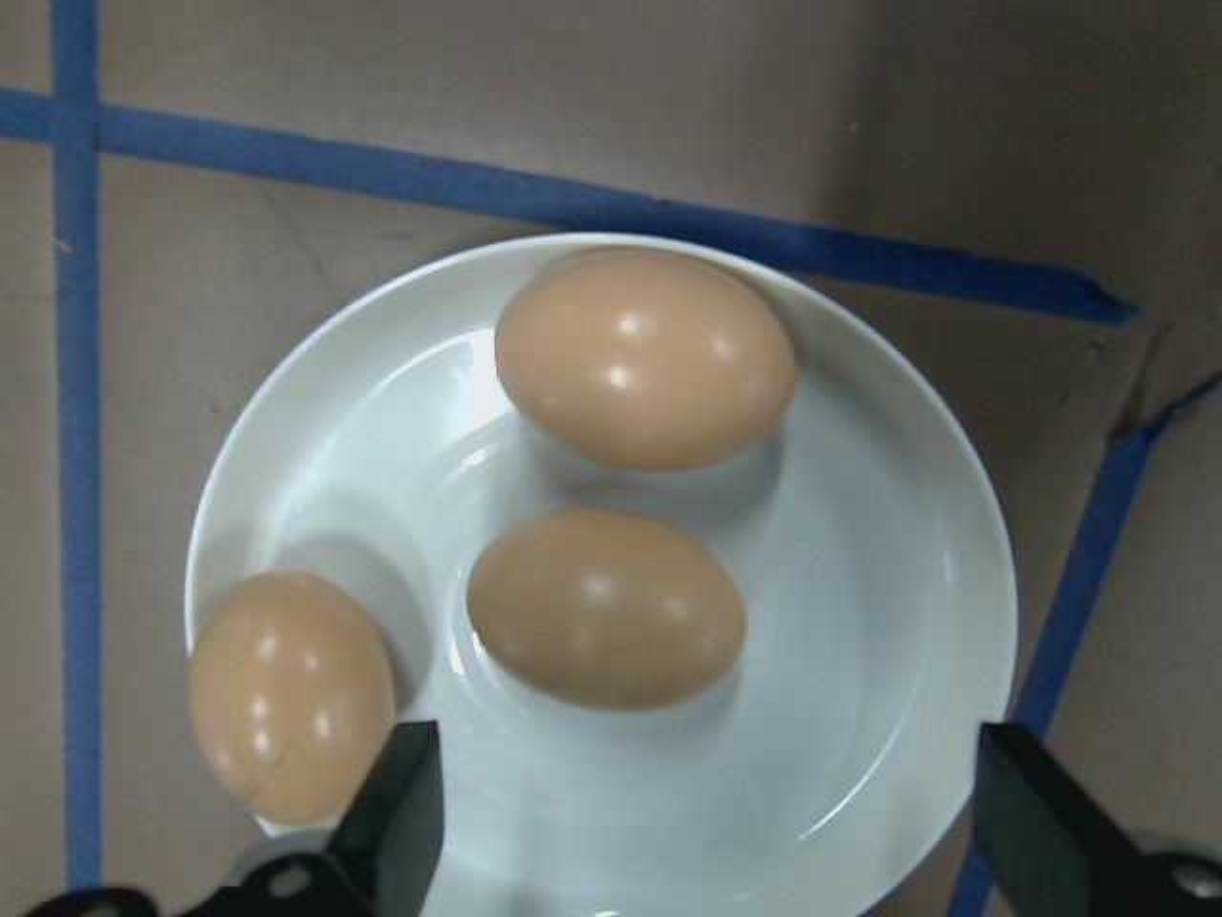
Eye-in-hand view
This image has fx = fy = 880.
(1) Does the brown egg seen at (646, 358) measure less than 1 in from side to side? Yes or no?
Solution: no
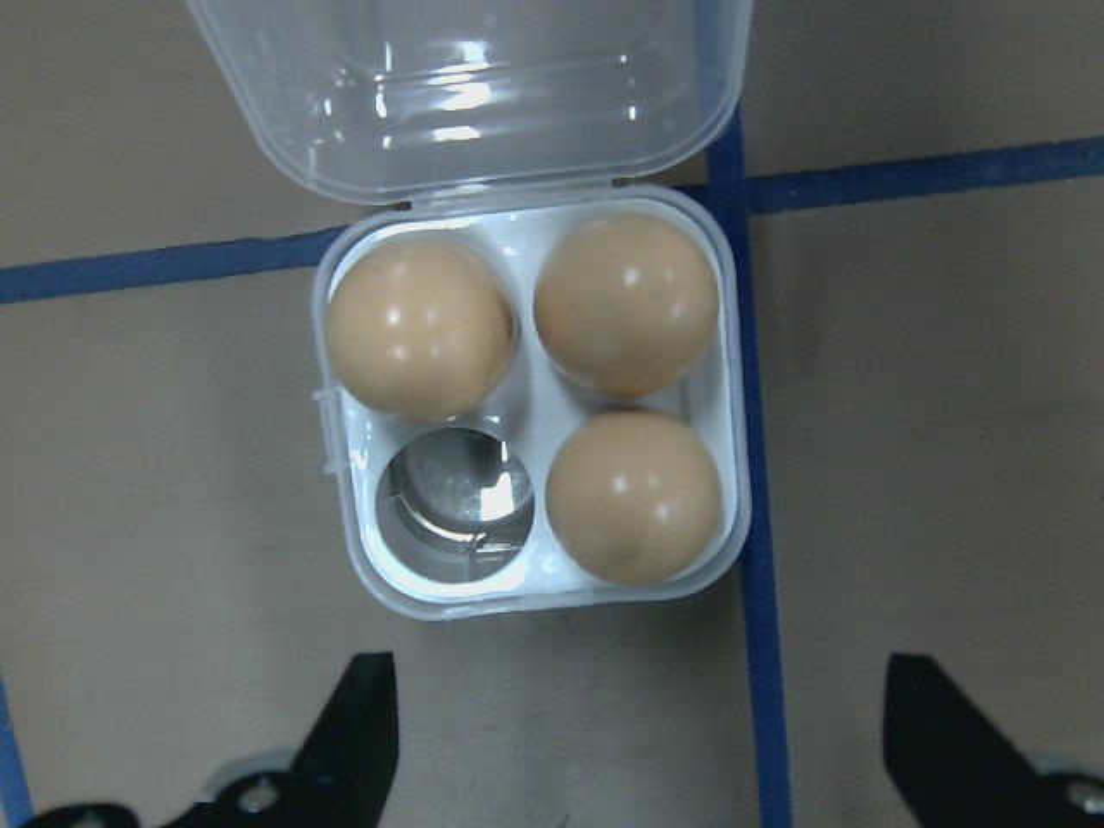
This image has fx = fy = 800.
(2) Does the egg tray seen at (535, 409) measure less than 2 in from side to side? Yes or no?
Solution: no
